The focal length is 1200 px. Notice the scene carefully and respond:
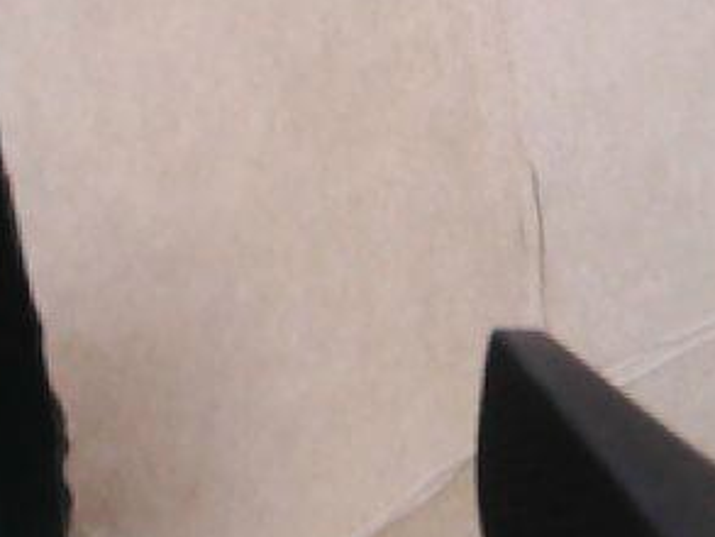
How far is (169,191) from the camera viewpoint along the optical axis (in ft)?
0.543

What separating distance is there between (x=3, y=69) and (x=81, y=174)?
18 millimetres

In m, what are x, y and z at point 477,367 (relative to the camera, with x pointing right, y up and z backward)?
(0.019, -0.016, -0.205)

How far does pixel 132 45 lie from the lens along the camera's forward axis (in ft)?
0.523

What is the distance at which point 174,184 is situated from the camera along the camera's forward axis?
0.544 feet

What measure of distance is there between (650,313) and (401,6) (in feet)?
0.246

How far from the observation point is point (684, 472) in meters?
0.095

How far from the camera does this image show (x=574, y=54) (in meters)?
0.204

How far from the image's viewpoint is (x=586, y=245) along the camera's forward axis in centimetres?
21.2

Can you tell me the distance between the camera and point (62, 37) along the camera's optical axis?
0.153 meters

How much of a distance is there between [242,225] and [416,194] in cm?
3.2

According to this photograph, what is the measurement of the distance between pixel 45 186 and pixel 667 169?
0.115 meters

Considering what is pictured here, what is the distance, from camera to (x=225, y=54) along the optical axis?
0.168 metres

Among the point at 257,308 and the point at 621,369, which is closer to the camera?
the point at 257,308

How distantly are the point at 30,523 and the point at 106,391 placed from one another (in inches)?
0.82

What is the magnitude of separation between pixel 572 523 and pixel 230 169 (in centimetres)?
8.5

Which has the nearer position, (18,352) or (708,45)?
(18,352)

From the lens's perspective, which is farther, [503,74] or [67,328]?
[503,74]

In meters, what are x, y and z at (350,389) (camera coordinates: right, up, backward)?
(-0.001, -0.018, -0.188)

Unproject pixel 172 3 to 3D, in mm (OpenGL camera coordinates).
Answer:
(-25, 36, -162)

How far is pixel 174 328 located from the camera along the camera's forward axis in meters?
0.168
